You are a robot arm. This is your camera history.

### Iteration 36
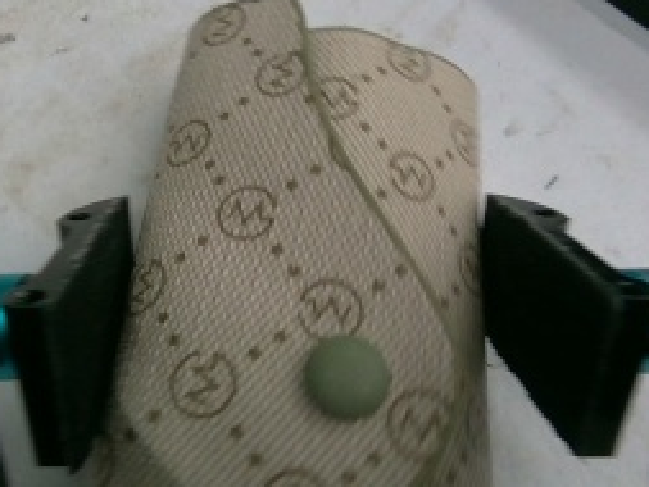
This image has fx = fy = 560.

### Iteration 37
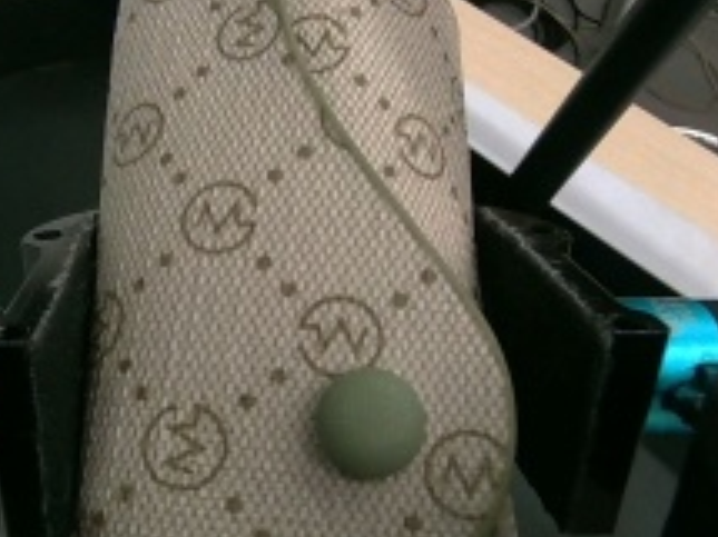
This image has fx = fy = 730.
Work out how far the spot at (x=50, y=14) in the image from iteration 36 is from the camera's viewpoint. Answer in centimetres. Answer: 12.5 centimeters
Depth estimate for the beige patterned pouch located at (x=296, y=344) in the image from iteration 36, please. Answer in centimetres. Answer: 7.4 centimeters
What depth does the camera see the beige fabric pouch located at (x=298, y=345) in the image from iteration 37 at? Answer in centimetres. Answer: 8.2 centimeters
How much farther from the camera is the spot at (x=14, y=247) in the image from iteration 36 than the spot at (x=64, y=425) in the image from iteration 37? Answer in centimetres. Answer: 2.3 centimeters
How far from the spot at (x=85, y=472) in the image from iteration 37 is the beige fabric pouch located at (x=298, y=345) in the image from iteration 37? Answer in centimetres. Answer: 2.9 centimeters
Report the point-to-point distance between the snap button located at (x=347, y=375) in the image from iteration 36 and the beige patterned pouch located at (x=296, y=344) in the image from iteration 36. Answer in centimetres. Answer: 0.8 centimeters
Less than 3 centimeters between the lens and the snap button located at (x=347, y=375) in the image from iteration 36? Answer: No
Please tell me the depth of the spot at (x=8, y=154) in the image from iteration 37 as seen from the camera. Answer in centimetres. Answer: 19.6 centimeters
